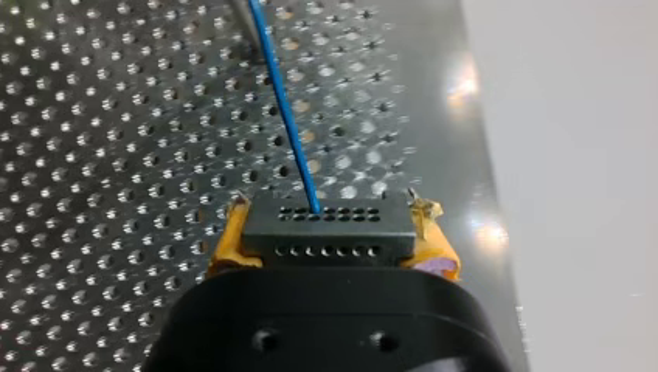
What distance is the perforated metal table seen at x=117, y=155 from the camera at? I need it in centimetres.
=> 30.8 cm.
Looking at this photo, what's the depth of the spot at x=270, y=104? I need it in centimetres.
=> 30.6 cm.
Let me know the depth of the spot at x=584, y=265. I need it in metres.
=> 0.315 m.
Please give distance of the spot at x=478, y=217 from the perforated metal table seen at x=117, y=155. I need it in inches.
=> 9.5 in.
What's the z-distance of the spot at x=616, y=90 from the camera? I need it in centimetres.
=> 31.6 cm.
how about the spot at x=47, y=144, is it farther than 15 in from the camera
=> No.
